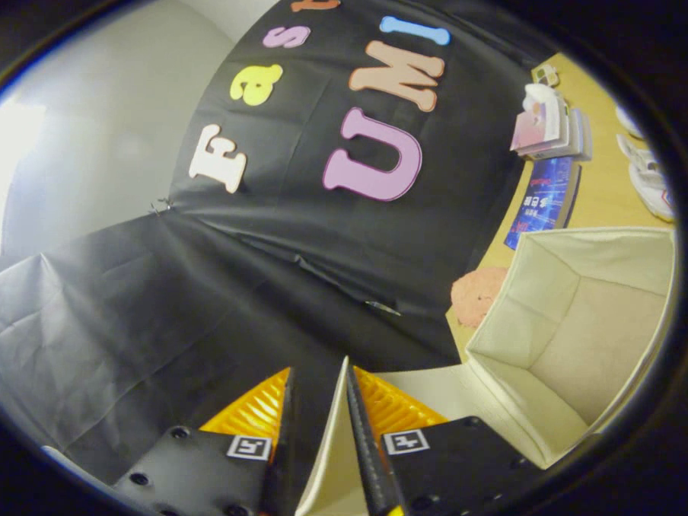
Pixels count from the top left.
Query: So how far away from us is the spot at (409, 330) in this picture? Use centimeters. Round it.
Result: 77 centimeters
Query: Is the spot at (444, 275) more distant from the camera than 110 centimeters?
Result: no
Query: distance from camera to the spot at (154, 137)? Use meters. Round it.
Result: 0.82 meters
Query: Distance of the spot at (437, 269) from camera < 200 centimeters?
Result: yes
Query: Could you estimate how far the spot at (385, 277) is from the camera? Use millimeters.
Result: 870 millimeters
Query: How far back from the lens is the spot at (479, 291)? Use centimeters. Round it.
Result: 47 centimeters
